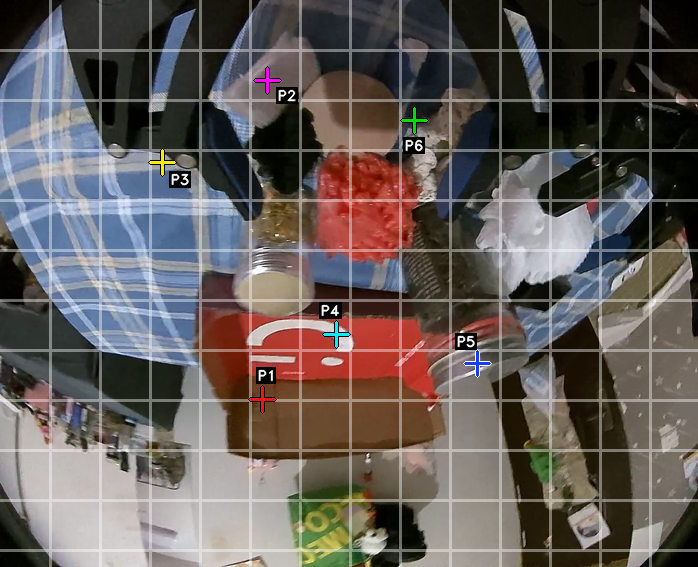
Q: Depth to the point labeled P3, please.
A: 11.9cm
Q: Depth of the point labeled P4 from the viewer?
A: 32.0cm
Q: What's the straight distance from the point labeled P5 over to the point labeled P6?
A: 13.7cm
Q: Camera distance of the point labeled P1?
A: 39.1cm
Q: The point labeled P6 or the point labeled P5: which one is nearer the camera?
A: the point labeled P5
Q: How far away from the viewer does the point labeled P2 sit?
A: 8.7cm
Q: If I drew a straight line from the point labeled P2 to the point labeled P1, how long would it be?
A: 41.9cm
